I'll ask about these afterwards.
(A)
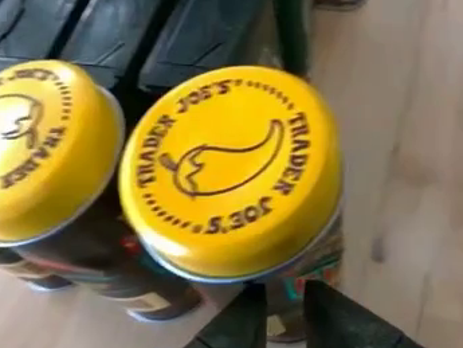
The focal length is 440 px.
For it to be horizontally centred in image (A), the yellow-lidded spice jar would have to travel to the right.
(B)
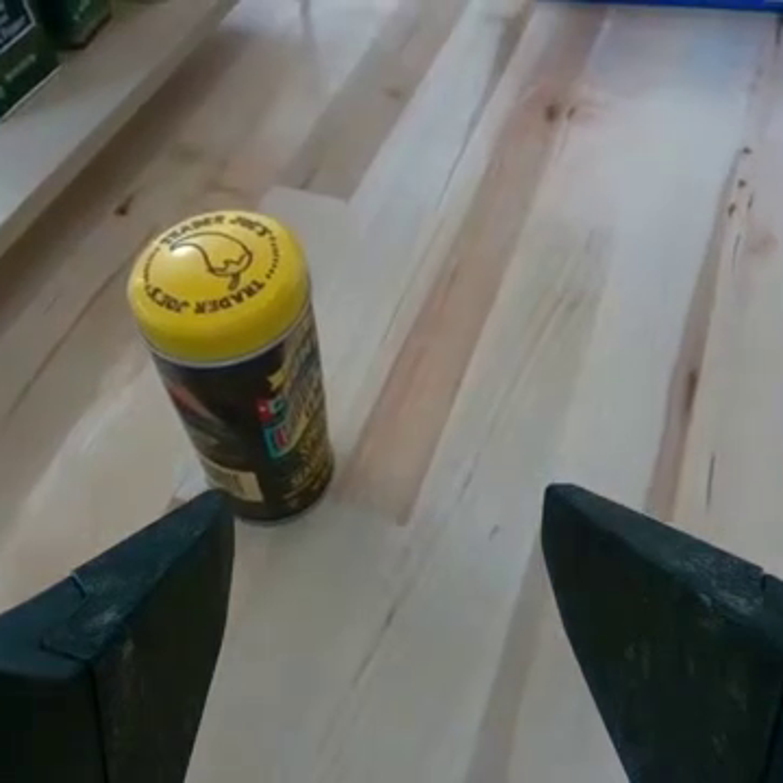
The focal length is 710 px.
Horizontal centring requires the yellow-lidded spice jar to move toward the right.
